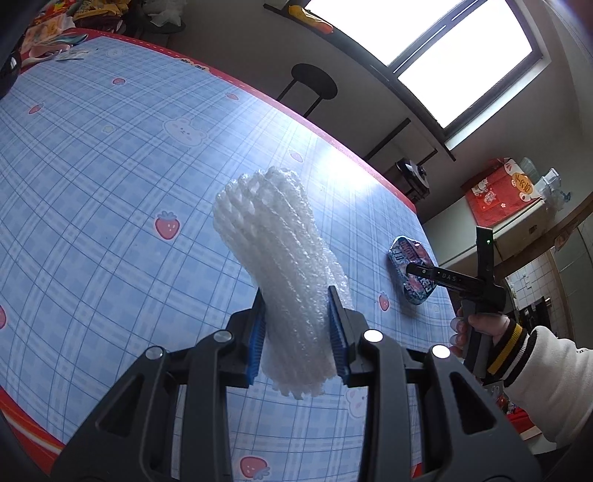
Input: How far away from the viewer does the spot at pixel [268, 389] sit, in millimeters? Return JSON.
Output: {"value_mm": 168}
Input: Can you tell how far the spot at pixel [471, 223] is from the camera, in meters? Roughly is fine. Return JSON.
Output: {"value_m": 1.32}
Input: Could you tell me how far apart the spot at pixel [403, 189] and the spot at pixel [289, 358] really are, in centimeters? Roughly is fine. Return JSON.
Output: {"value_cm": 128}
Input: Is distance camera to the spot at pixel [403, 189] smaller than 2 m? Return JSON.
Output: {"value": true}
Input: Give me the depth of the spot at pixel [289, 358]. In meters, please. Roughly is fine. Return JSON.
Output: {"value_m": 0.10}
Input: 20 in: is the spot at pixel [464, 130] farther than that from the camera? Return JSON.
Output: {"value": true}
